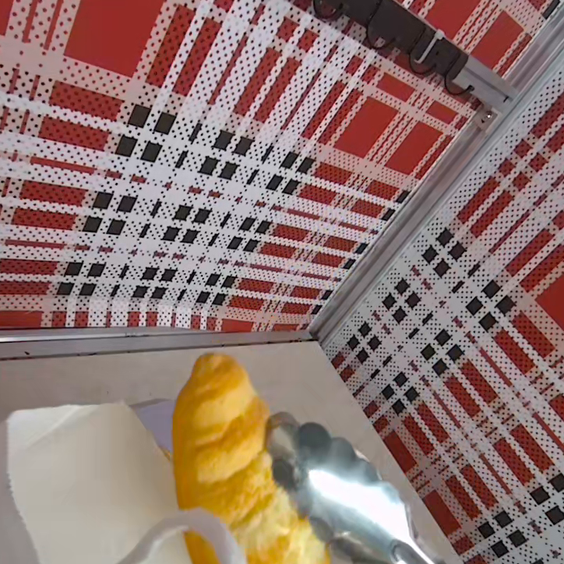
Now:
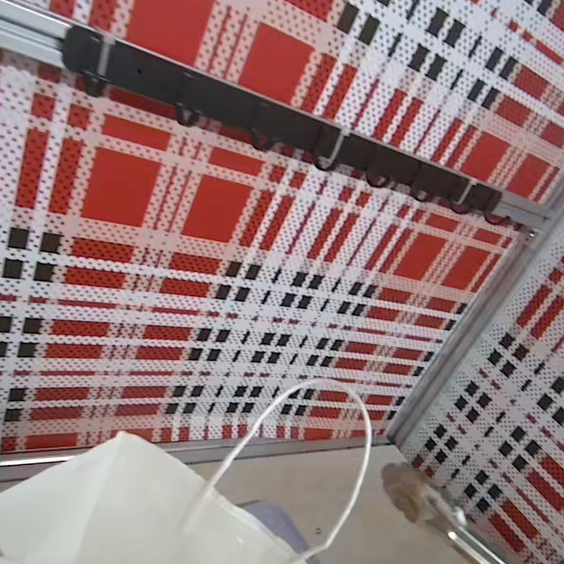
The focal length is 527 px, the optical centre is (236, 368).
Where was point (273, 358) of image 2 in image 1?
[189, 237]
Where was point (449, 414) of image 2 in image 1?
[375, 312]
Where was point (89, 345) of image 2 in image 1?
out of view
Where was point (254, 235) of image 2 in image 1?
[166, 71]
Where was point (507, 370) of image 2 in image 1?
[441, 269]
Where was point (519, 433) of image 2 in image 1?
[443, 337]
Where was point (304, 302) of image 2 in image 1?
[228, 171]
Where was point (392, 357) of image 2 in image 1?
[323, 246]
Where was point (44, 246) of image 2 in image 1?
out of view
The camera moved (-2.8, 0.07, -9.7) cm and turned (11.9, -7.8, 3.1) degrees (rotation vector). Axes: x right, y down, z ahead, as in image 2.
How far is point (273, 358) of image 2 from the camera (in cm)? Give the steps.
Match in image 1: (189, 237)
Lens distortion: small, but non-square pixels can throw off triangulation
Depth by eye ≈ 81.6 cm
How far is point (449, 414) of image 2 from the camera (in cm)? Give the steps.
Match in image 1: (375, 312)
Lens distortion: small
With the camera's turn undone = (375, 312) rotated by (-11.9, 7.8, -3.1) degrees = (455, 412)
Disparity in x = 455 - 449 = 6 px, too small to triangulate
Depth by eye ≈ 100.0 cm
